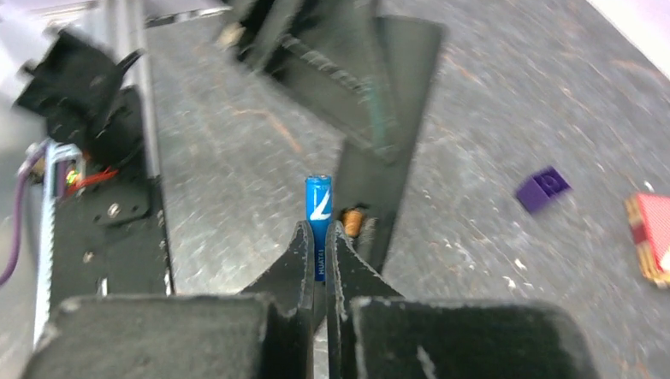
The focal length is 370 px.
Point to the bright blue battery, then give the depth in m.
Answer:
(317, 201), 0.138 m

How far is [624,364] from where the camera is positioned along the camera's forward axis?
35.1 centimetres

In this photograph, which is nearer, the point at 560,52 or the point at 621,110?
the point at 621,110

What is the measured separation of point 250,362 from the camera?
0.03m

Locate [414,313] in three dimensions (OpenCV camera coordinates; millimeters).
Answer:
(7, 11, 34)

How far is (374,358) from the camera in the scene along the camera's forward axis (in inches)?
1.26

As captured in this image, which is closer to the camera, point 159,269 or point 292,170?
point 159,269

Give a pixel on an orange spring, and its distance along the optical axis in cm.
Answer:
[353,221], 19.7 cm

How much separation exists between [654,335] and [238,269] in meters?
0.41

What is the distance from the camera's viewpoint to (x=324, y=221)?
0.14 m

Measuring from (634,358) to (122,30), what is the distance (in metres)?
0.75

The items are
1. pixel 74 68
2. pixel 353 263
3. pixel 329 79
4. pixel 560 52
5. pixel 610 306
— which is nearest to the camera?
pixel 353 263

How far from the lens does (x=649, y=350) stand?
1.173 feet

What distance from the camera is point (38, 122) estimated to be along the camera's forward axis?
460 mm

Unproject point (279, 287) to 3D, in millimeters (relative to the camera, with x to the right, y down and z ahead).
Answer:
(-12, 22, 81)

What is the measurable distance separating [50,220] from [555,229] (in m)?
0.56

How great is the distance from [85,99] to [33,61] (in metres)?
0.05

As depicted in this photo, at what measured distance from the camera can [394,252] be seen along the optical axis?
39.5 cm

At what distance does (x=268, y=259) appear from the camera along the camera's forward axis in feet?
1.27
